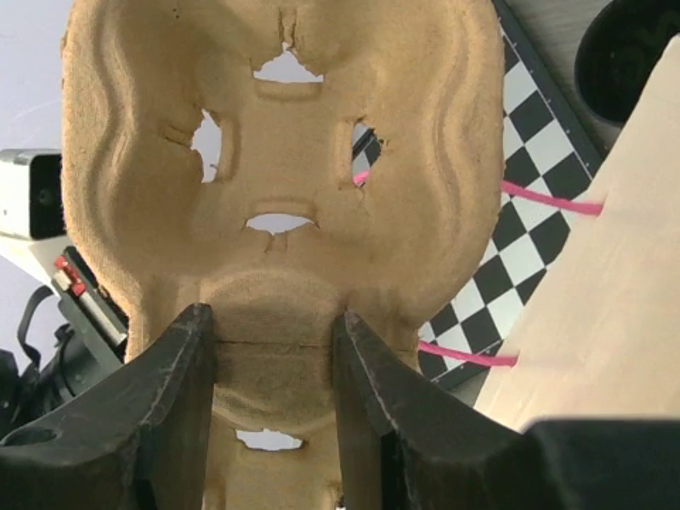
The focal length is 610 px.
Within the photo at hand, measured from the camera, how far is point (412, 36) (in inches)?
6.17

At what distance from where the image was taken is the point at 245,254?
0.165 meters

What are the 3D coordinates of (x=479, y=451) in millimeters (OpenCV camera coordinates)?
(16, 22, 71)

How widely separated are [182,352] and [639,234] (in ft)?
0.709

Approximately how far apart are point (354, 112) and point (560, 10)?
47.1cm

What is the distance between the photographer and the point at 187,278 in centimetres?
15.2

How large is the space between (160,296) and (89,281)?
140mm

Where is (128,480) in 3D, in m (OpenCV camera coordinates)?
(-0.023, 0.025, 0.065)

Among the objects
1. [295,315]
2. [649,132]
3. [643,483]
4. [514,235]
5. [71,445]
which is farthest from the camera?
[514,235]

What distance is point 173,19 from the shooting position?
0.153 meters

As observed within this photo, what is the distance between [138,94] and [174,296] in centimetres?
5.0

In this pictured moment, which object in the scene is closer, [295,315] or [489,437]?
[489,437]

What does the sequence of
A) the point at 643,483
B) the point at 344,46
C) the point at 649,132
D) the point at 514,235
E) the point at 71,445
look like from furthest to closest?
the point at 514,235, the point at 649,132, the point at 344,46, the point at 71,445, the point at 643,483

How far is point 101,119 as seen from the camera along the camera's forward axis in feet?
0.456

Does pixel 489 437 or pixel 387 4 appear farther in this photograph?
pixel 387 4

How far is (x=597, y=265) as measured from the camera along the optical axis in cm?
26.1

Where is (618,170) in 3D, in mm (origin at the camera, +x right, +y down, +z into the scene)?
(106, -32, 244)

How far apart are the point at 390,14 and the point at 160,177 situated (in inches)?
2.84

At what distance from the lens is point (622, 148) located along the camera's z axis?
0.785 feet

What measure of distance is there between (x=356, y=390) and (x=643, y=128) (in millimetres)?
185

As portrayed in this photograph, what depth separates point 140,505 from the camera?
0.230ft

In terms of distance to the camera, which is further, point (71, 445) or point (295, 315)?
point (295, 315)

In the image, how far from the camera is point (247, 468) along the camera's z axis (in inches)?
6.62
